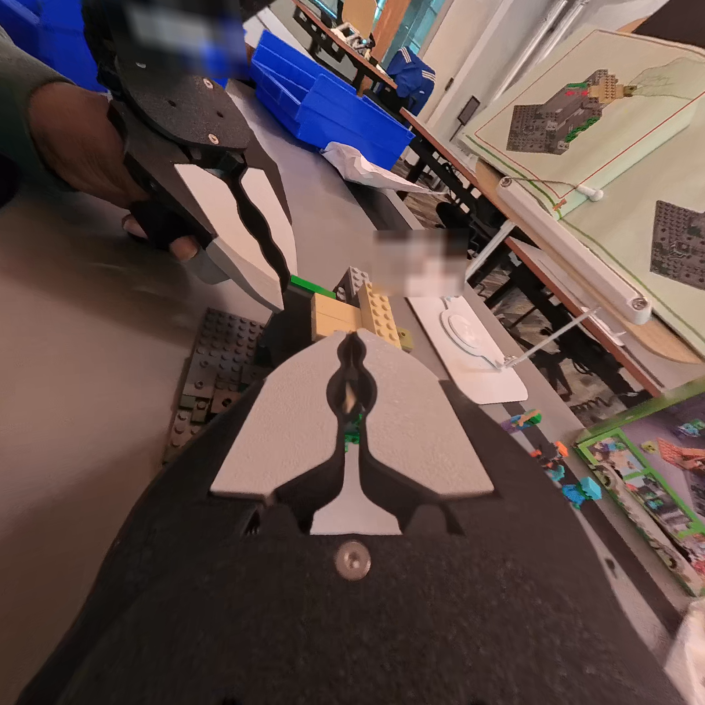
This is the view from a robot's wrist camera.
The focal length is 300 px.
Q: How far off is point (96,60) from whoever took this picture (inches)? Format: JSON
A: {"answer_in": 6.3}
Q: In terms of distance to the camera, which is greater: point (619,550) or point (240,327)? Format: JSON
A: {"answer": "point (619,550)"}
Q: How distant is point (398,32) from point (318,280) (inches)? Format: JSON
A: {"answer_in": 266.4}
Q: Depth of point (534,467) from the viewer (inches)? Format: JSON
A: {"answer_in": 2.7}
Q: I'm wondering how far point (240,327) is from point (534,467). [inches] Format: JSON
A: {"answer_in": 8.4}
